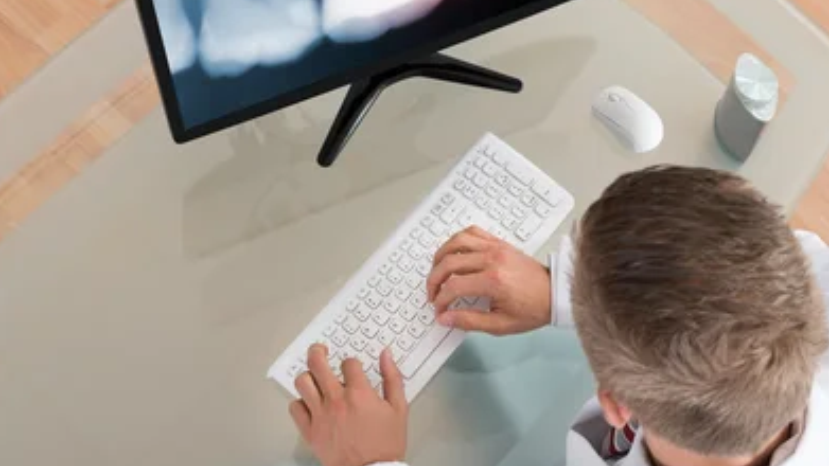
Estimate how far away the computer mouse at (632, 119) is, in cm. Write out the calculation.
Endpoints: (602, 90), (657, 147)
Actual size ≈ 10.0 cm
Size in the image = √((657 - 602)² + (147 - 90)²) = 79 px
Focal length ≈ 1290 px
Distance = focal length · actual size / size in the image = 1290 · 10.0 / 79 = 163.3 cm
